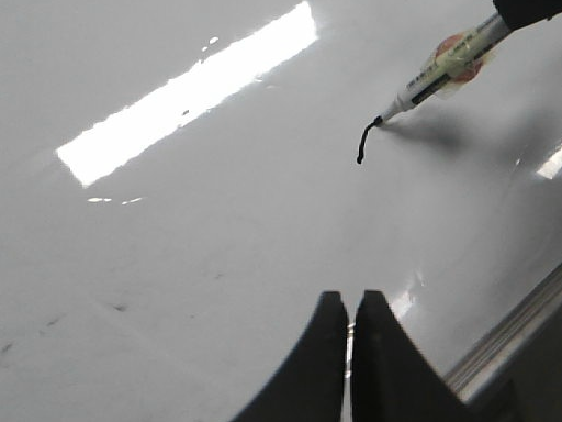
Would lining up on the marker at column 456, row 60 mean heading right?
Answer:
yes
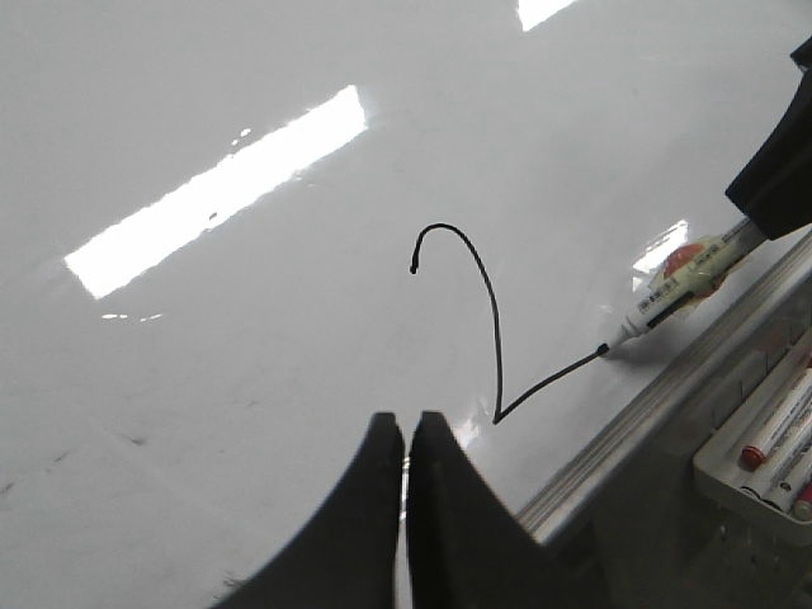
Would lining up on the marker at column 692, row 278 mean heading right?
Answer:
yes
